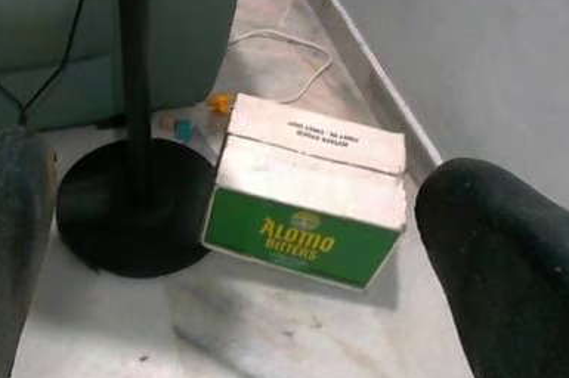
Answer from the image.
The estimated width of the box is 269 mm.
The camera sees the box at a depth of 836 mm.
